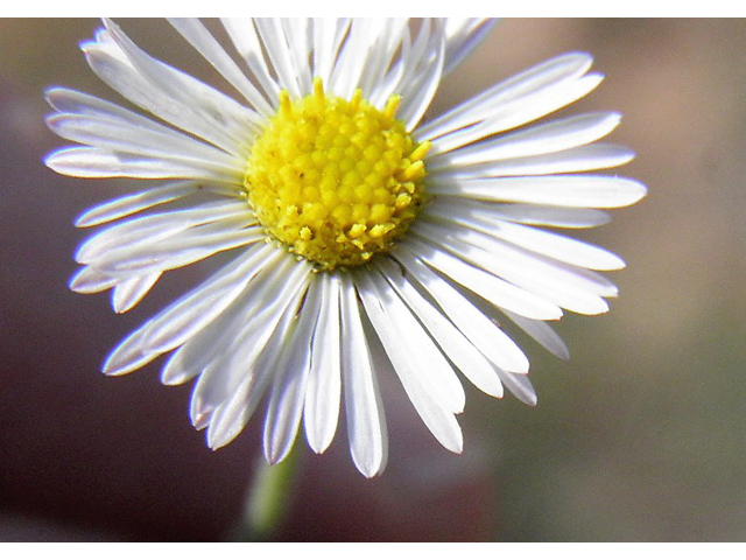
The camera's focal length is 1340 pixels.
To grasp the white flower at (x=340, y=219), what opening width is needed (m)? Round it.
0.02 m
